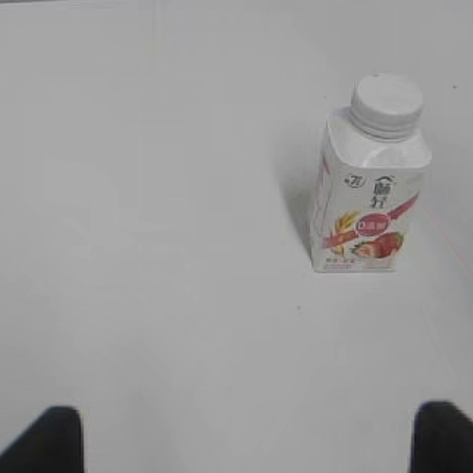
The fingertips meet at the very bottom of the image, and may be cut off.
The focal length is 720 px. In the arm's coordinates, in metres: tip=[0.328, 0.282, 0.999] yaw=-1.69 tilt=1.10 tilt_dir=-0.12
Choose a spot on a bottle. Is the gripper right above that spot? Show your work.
Bottle: pixel (366, 197)
Spot straight below the gripper: below the image
Offset right in the image: about 0.071 m
Offset up in the image: about 0.233 m
Image right, in the arm's axes = (cos(yaw), sin(yaw)) = (cos(-1.69), sin(-1.69)) = (-0.119, -0.993)
Image up, in the arm's axes = (-sin(yaw), cos(yaw)) = (0.993, -0.119)
Move = offset right * image right + offset up * image up = 0.071 * (-0.119, -0.993) + 0.233 * (0.993, -0.119) = (0.223, -0.098) m
Target = tip + move = (0.328, 0.282) + (0.223, -0.098) = (0.551, 0.184) m
Distance to move = sqrt(0.223^2 + (-0.098)^2) = 0.244 m
Lined up (within 0.02 m)? 0.244 >= 0.02, so no
